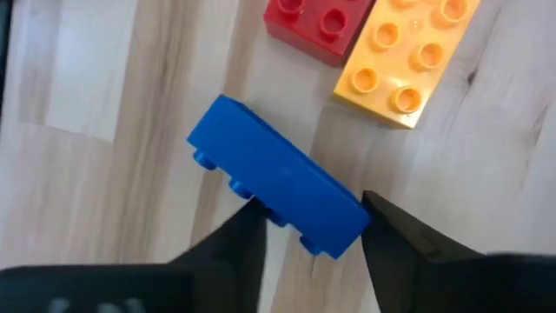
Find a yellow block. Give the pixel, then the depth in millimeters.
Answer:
(408, 56), 93 millimeters

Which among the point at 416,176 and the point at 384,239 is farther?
the point at 416,176

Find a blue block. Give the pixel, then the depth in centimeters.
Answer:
(269, 187), 8.8 centimeters

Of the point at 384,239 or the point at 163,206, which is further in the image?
the point at 163,206

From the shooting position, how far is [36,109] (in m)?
0.128

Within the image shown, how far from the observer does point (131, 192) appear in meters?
0.129

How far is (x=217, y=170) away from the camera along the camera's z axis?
12.5 centimetres

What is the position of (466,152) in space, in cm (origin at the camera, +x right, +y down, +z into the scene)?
(7.7, -0.2, 11.6)

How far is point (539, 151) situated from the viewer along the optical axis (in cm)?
11.4

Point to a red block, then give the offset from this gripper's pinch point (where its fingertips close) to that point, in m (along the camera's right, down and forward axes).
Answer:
[317, 22], offset (0.002, -0.065, -0.013)

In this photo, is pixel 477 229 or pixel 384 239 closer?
pixel 384 239

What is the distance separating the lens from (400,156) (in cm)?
11.9

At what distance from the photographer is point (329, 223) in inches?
3.49

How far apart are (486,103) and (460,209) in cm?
4.5

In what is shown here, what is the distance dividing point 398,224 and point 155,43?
118 mm

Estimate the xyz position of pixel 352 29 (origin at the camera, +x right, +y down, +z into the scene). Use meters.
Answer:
(0.024, -0.044, 0.096)

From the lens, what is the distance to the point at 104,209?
0.131 metres

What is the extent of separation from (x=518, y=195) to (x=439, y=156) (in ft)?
0.122

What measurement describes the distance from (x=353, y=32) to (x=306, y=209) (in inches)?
2.43

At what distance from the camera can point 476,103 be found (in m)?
0.114
